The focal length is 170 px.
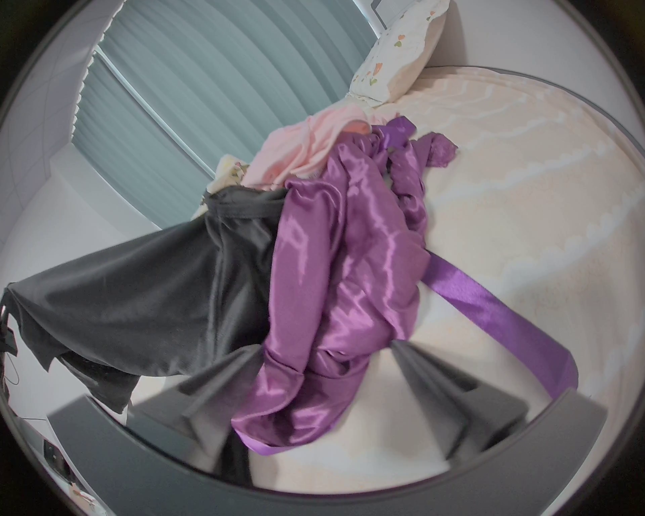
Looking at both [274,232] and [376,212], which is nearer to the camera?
[376,212]

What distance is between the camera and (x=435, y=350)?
0.234 ft

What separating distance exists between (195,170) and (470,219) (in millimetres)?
2145

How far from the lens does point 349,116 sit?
18.2 cm

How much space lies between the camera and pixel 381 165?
0.465 ft

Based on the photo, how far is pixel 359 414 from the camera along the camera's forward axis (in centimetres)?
7.2

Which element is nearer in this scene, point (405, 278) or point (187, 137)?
point (405, 278)

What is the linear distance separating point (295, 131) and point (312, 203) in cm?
18.7

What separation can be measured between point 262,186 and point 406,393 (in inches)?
8.51

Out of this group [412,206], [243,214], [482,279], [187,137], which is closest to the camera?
[482,279]

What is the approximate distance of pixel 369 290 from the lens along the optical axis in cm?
8.9

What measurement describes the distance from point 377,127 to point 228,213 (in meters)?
0.183

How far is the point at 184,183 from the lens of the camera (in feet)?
5.096

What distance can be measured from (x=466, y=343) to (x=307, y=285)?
0.091 metres

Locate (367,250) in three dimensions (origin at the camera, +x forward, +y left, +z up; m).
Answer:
(0.099, -0.027, 0.005)

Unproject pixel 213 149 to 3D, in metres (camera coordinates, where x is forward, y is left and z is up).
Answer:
(1.294, 1.008, 1.013)

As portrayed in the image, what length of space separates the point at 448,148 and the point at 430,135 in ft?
0.084

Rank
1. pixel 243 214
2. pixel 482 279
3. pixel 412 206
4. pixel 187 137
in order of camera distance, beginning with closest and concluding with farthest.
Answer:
pixel 482 279 < pixel 412 206 < pixel 243 214 < pixel 187 137

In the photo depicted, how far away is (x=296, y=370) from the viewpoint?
8.5cm

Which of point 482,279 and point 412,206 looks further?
point 412,206

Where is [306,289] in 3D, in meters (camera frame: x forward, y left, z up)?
(0.100, 0.009, -0.018)

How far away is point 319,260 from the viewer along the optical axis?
106mm

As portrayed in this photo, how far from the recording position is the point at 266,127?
3.858ft
